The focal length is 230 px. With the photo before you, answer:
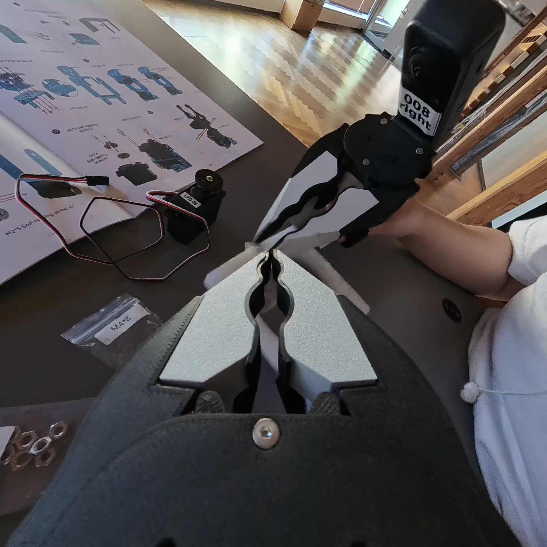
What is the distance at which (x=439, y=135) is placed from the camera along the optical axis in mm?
178

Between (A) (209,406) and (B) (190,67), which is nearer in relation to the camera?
(A) (209,406)

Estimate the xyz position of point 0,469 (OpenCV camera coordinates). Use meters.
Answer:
(-0.120, 0.087, 0.101)

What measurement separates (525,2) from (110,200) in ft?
27.08

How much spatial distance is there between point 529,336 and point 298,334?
11.34 inches

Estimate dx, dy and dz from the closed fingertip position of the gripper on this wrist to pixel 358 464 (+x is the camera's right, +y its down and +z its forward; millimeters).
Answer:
(17, 52, -107)

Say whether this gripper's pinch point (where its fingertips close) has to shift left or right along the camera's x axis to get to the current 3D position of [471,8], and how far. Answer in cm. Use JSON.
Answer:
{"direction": "right", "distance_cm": 9.5}

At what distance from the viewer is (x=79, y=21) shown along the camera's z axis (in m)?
0.27

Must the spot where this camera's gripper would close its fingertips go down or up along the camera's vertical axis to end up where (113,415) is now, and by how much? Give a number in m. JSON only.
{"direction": "down", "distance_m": 0.050}

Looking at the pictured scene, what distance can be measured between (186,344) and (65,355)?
105 millimetres

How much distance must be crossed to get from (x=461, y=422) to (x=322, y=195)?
260 millimetres

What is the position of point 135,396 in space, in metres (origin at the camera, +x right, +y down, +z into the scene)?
(-0.037, 0.033, 0.061)

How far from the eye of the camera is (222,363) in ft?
0.23

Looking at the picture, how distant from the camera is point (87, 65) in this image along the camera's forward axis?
241mm

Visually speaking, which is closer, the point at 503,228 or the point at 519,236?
the point at 519,236

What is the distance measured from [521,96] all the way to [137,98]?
14.645ft

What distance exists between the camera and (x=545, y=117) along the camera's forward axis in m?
4.06

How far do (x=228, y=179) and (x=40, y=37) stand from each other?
0.23m

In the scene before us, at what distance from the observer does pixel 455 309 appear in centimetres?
31.7

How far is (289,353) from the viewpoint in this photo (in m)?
0.07

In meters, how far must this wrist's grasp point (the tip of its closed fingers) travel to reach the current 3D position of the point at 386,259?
0.21

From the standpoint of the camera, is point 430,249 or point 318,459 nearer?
point 318,459

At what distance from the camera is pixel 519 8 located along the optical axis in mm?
4465

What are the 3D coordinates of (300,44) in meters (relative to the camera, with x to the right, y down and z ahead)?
(0.486, -4.188, 4.188)

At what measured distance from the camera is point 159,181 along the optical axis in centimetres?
20.8

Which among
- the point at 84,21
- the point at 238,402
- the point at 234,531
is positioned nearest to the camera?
the point at 234,531

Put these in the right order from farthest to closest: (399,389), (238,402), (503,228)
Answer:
1. (503,228)
2. (238,402)
3. (399,389)
